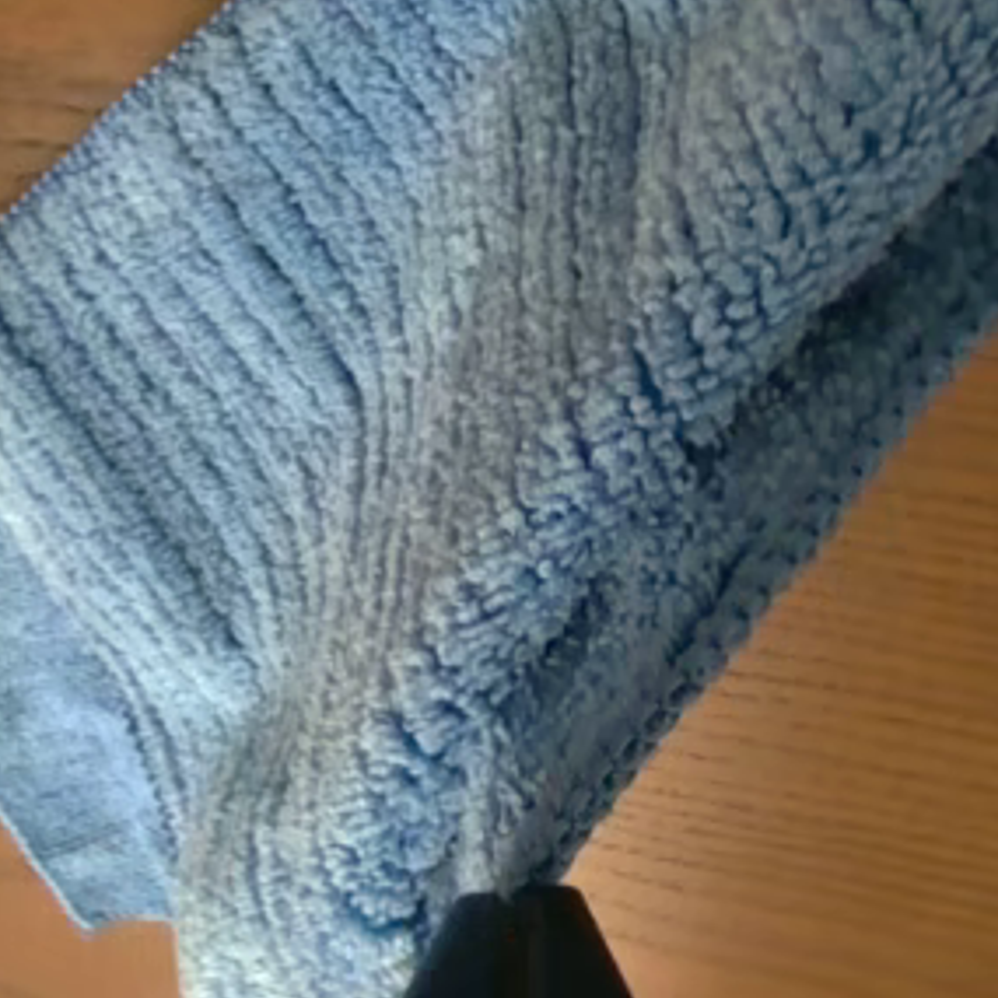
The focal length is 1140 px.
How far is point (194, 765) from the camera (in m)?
0.196
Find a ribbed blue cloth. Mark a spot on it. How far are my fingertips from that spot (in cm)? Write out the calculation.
Where the fingertips would meet: at (501, 976), depth: about 9.5 cm
Ribbed blue cloth: at (425, 369), depth: about 16.0 cm
Forward = object depth - fingertip depth = 16.0 - 9.5 = 6.5 cm
Right of the fingertips: about -1.1 cm
Down from the fingertips: about -6.2 cm
Total distance = sqrt(forward^2 + right^2 + down^2) = sqrt(6.5^2 + (-1.1)^2 + (-6.2)^2) = 9.0 cm
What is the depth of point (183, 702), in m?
0.193
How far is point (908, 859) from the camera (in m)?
0.217
